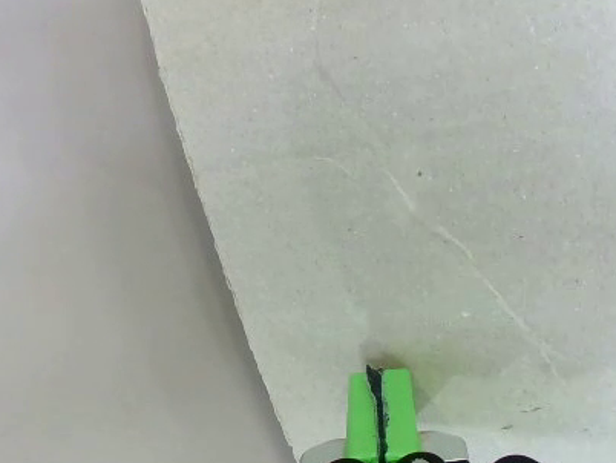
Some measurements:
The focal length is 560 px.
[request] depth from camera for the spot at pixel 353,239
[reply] Around 0.142 m
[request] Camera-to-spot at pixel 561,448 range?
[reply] Around 0.148 m
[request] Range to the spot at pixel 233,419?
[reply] Around 0.233 m
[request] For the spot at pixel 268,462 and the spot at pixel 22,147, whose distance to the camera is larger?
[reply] The spot at pixel 268,462
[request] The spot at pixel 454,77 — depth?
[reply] Around 0.121 m
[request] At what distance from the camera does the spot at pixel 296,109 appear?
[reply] Around 0.133 m
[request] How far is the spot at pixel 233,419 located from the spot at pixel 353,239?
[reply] Around 0.129 m
